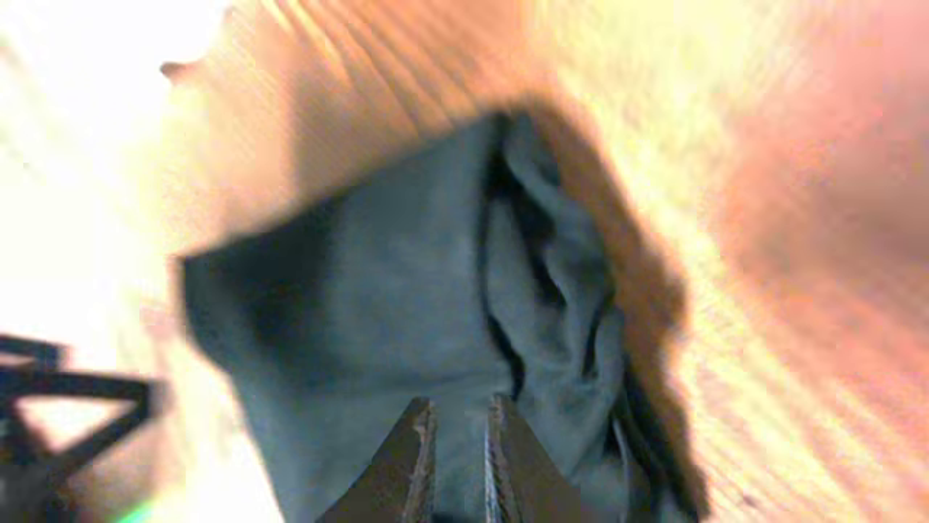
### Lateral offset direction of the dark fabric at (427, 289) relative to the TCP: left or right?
Left

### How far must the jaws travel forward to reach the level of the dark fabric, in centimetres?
Around 13.7 centimeters

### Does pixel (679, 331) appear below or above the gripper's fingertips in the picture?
Above

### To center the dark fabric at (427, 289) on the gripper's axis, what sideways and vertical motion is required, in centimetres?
Left 1.7 centimeters / down 4.1 centimeters

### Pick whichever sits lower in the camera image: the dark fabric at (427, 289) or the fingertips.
The fingertips

